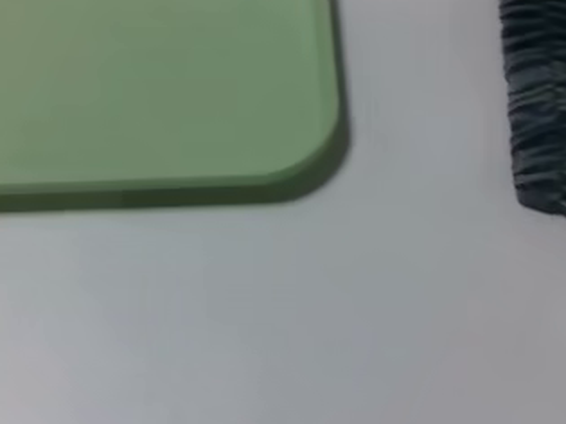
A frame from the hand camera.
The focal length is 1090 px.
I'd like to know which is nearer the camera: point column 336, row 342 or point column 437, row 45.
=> Looking at point column 336, row 342 and point column 437, row 45, what sits nearer the lens is point column 336, row 342.
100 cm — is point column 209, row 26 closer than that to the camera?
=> Yep.
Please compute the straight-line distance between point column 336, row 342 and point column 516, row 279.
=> A straight line from point column 336, row 342 to point column 516, row 279 would be 6.7 cm long.
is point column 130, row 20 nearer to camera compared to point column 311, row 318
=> Nope.
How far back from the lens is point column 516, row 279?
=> The camera sees point column 516, row 279 at a depth of 38.2 cm.
